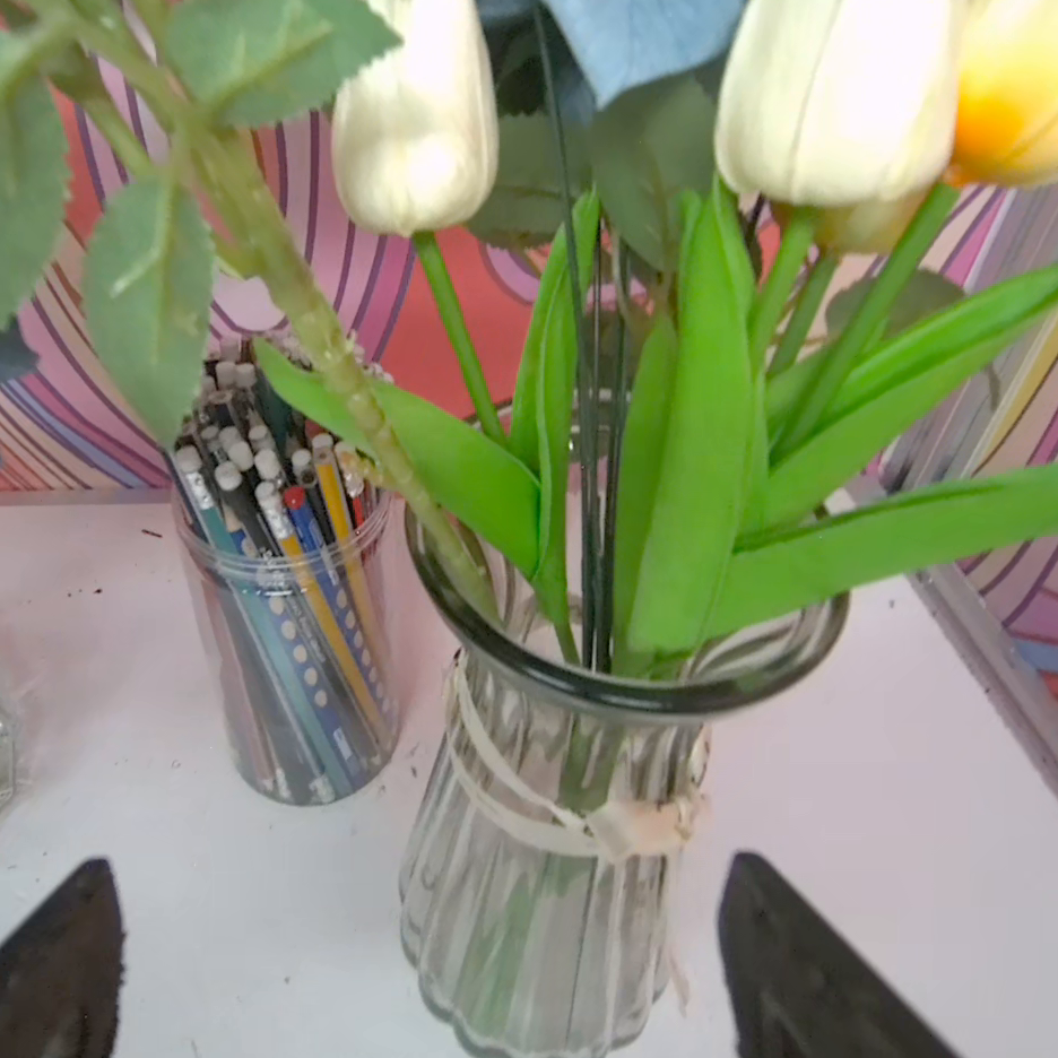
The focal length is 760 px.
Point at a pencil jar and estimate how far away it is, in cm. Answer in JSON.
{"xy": [282, 632], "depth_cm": 28.7}
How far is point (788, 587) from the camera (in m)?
0.151
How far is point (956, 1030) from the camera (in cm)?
28.8
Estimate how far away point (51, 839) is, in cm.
34.1
